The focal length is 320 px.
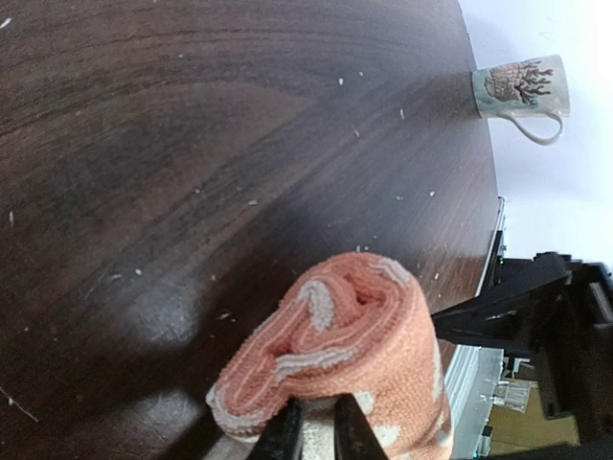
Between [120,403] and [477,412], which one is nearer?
[120,403]

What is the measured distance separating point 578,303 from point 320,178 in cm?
14.8

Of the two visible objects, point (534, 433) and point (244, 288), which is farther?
point (534, 433)

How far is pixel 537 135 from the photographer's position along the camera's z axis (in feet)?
1.160

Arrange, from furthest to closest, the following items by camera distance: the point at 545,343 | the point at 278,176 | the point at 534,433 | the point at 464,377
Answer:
the point at 534,433 → the point at 464,377 → the point at 545,343 → the point at 278,176

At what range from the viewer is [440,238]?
245mm

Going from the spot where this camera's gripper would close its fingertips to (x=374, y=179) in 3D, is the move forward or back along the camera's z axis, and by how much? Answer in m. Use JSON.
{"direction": "forward", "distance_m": 0.066}

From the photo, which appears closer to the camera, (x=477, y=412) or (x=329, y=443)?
(x=329, y=443)

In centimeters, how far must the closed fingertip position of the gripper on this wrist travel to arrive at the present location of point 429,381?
3.7

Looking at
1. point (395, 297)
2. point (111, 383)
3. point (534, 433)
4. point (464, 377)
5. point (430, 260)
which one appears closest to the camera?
point (111, 383)

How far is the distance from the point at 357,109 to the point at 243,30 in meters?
0.071

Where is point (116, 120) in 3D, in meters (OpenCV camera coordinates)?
(-0.048, -0.029, 0.065)

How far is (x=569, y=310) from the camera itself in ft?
0.436

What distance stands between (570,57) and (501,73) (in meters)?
0.203

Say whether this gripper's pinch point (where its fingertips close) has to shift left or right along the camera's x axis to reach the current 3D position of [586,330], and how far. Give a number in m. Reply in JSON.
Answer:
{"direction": "right", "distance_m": 0.135}

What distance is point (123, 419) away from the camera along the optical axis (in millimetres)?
65

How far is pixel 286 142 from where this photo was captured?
0.365 ft

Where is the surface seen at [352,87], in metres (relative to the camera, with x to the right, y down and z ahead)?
(0.019, -0.074, 0.144)

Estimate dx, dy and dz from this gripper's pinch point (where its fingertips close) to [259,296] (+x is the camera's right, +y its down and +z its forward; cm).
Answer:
(-1.9, -3.4, 1.0)

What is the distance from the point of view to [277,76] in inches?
4.17

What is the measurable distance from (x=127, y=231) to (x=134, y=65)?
43mm

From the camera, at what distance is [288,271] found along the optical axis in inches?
4.47

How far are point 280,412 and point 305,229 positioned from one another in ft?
0.216

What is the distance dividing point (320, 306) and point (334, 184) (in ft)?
0.201

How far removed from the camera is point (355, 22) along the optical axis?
14.7 cm

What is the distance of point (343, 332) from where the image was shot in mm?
82

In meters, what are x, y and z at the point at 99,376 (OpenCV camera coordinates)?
(-0.053, 0.033, 0.062)
